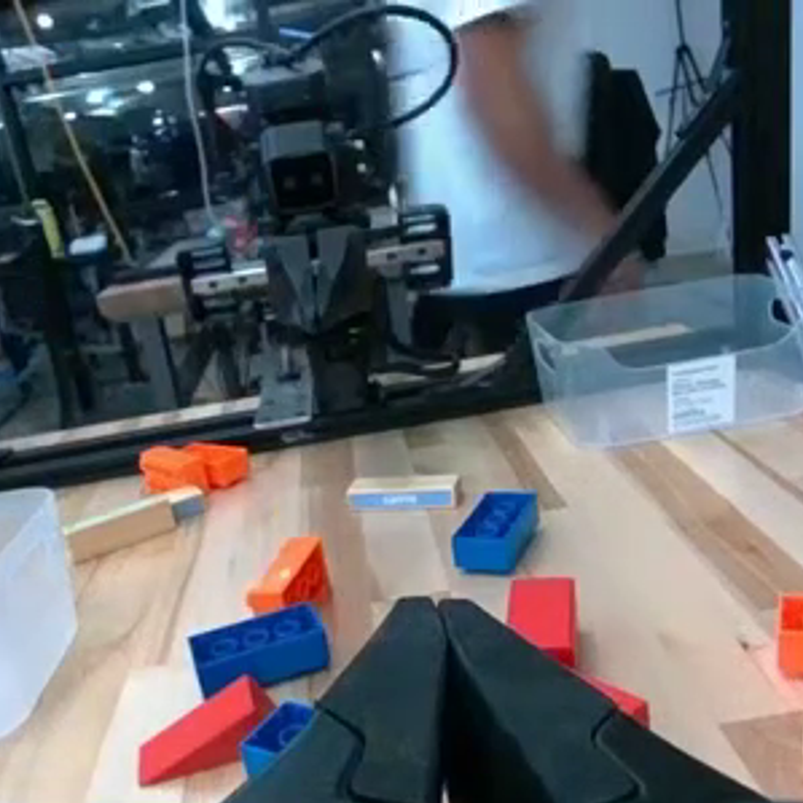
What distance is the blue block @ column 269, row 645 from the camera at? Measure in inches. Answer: 14 inches
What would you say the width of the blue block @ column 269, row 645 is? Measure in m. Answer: 0.03 metres
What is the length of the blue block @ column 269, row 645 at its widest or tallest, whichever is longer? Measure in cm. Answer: 6 centimetres
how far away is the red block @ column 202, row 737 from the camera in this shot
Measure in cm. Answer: 33 centimetres
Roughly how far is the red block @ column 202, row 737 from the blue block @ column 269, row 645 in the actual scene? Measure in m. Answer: 0.05 metres
